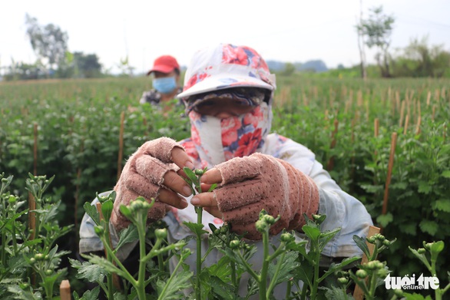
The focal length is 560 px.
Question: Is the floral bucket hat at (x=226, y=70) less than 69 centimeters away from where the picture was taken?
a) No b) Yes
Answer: a

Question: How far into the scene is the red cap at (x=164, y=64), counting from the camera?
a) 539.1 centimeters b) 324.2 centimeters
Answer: b

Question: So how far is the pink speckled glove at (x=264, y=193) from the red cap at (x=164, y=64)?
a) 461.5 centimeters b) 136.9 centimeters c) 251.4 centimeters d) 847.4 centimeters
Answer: c

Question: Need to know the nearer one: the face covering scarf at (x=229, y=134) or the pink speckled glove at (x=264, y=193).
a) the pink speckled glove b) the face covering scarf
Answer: a

